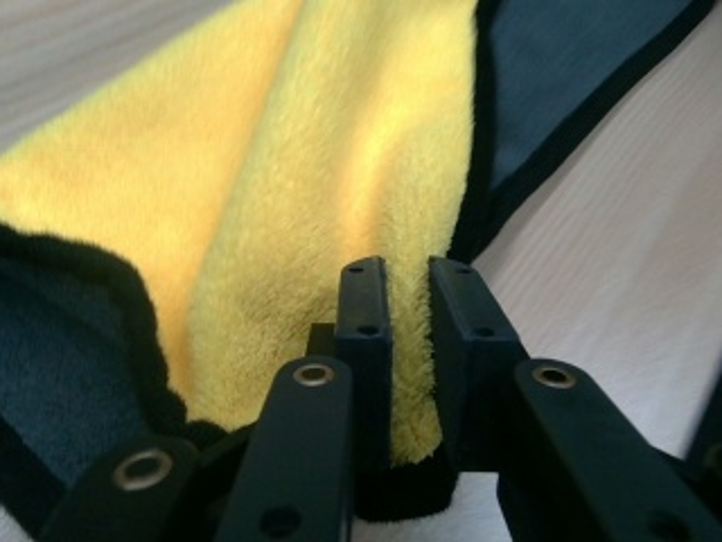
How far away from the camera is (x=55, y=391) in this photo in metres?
0.10

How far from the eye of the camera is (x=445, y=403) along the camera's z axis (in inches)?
3.36

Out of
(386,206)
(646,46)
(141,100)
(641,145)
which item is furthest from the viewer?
(646,46)

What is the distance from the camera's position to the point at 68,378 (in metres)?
0.10

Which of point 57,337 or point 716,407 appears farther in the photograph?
point 716,407

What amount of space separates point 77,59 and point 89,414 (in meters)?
0.14

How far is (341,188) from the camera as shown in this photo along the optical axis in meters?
0.14

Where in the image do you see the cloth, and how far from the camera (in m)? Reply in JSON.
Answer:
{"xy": [332, 170], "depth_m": 0.140}

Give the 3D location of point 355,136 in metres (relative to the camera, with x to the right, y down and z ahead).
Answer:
(-0.002, -0.043, 0.157)

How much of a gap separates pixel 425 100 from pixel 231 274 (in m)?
0.10

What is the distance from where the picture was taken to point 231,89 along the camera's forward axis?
168 millimetres

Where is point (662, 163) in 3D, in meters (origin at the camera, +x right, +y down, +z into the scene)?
(0.119, -0.043, 0.193)

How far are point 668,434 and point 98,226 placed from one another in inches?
6.47

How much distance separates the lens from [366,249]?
12.8 cm

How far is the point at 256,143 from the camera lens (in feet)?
0.45

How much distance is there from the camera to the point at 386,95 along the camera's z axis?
0.560 ft

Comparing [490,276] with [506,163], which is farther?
[506,163]
